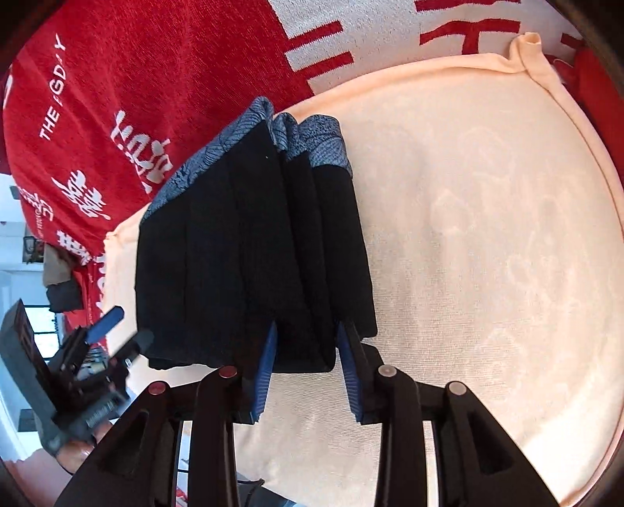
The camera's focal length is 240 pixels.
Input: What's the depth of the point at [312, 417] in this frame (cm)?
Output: The depth is 16.8 centimeters.
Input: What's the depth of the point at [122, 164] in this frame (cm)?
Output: The depth is 30.1 centimeters.
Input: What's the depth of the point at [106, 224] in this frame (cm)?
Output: The depth is 49.0 centimeters.
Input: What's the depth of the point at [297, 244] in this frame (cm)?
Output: The depth is 13.5 centimeters.
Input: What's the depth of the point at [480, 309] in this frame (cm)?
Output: The depth is 12.3 centimeters.
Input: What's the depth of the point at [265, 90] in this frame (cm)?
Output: The depth is 19.5 centimeters.
